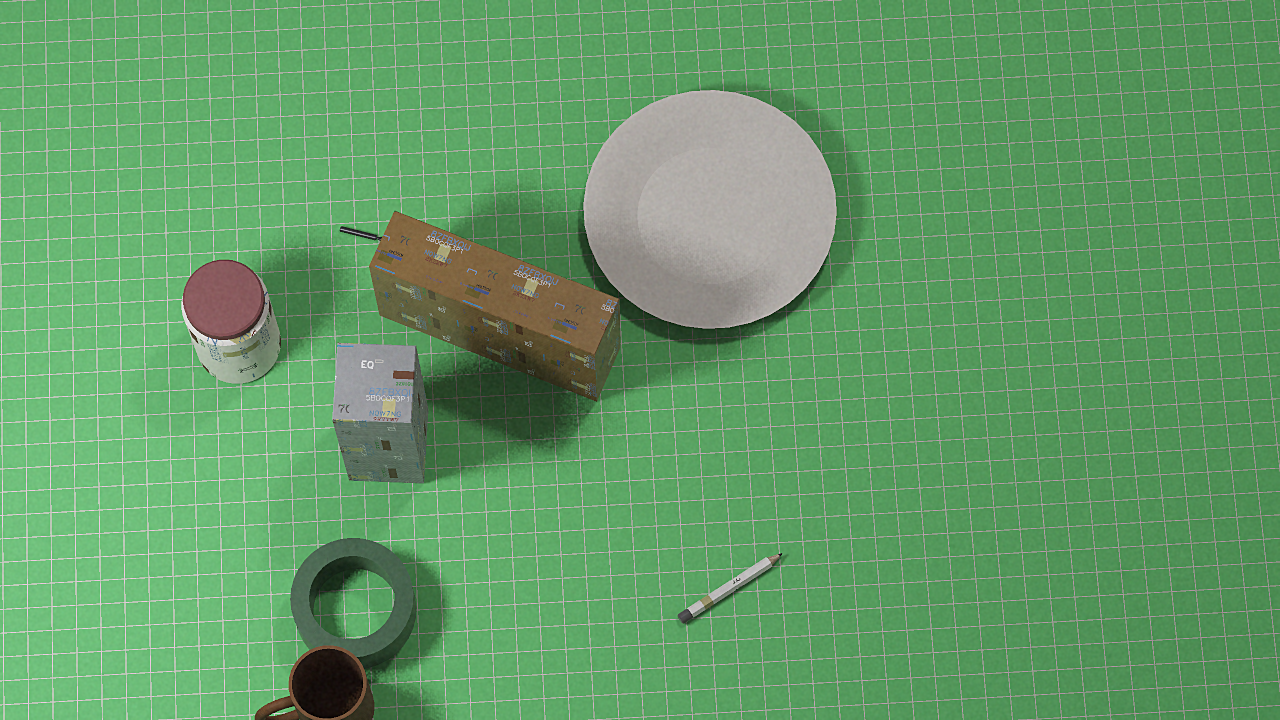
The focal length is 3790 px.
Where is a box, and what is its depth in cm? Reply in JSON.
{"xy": [496, 305], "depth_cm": 334.6}
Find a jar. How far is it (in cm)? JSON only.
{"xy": [231, 321], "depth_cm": 334.4}
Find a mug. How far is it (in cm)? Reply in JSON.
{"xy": [324, 688], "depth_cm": 338.4}
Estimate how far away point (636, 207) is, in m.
3.520
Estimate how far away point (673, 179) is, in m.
3.528
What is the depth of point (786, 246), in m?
3.505
